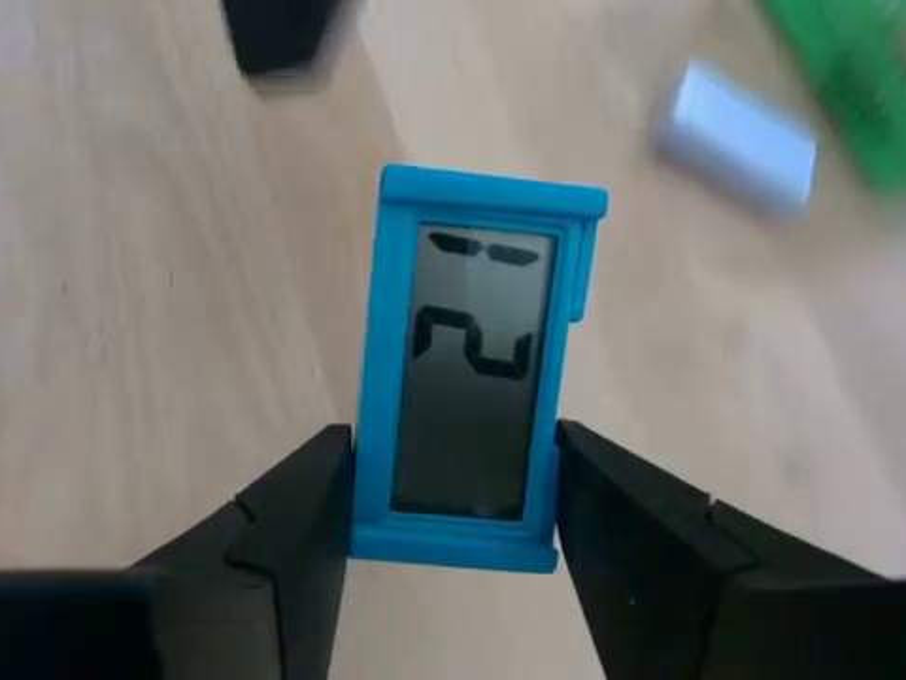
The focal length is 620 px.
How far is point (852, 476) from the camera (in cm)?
21.1
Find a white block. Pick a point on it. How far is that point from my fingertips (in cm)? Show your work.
Where the fingertips would meet: at (451, 447), depth ≈ 10.9 cm
White block: at (729, 135), depth ≈ 22.8 cm
Forward = object depth - fingertip depth = 22.8 - 10.9 = 11.9 cm
Right of the fingertips ≈ 11.6 cm
Down from the fingertips ≈ -9.7 cm
Straight-line distance = sqrt(forward^2 + right^2 + down^2) = sqrt(11.9^2 + 11.6^2 + (-9.7)^2) = 19.2 cm
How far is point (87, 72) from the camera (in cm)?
18.6
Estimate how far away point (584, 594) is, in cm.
9.0
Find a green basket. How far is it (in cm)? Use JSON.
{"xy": [891, 53], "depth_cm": 24.2}
